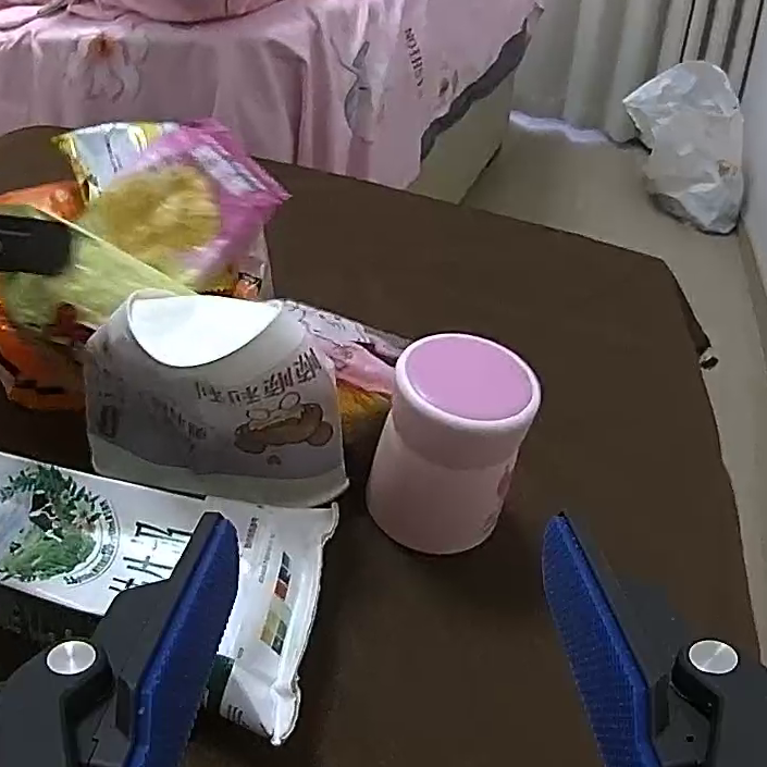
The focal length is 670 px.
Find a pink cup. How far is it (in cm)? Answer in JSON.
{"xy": [464, 406], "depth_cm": 21.3}
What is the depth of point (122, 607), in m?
0.085
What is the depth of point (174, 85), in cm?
54.6
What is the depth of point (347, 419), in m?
0.236
